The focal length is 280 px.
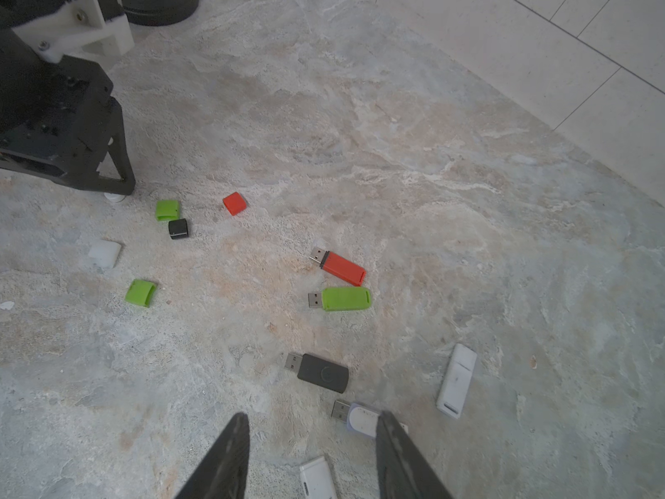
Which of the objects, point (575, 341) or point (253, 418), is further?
point (575, 341)

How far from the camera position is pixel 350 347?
243 millimetres

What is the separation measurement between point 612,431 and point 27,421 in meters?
0.471

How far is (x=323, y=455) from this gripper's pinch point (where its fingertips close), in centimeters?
14.4

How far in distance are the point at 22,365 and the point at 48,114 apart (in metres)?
0.167

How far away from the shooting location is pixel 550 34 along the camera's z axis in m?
0.366

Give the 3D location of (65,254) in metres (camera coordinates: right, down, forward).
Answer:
(-0.229, 0.004, 0.223)

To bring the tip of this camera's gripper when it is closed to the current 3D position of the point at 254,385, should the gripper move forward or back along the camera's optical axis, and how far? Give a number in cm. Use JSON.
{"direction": "forward", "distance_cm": 12.2}

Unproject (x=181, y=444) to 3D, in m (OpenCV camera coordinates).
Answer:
(-0.109, 0.131, 0.187)

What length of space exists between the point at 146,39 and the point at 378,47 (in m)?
0.310

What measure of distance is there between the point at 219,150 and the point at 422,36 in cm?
35.6

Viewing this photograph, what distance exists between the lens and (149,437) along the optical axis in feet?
0.606

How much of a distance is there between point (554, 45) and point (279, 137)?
1.134 ft

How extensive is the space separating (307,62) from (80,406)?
42.1 centimetres

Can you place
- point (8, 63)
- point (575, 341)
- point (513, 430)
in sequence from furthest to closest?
1. point (575, 341)
2. point (513, 430)
3. point (8, 63)

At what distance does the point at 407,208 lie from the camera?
1.049ft

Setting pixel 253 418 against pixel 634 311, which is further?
pixel 634 311

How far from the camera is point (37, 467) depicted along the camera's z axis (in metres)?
0.164

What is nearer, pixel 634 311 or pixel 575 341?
pixel 575 341

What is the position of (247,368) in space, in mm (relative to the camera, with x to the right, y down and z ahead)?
(-70, 90, 218)

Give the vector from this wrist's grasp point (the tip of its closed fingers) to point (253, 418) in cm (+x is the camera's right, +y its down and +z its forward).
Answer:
(-5.4, 6.5, 11.2)

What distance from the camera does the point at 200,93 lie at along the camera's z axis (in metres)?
0.329

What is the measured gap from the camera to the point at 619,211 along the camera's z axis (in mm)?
385

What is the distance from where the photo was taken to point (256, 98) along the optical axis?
343mm

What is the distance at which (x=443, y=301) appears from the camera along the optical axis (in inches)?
11.09

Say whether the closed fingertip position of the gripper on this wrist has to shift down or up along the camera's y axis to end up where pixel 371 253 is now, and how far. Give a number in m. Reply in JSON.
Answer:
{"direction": "up", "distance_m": 0.051}

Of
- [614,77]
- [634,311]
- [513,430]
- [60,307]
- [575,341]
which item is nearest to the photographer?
[60,307]
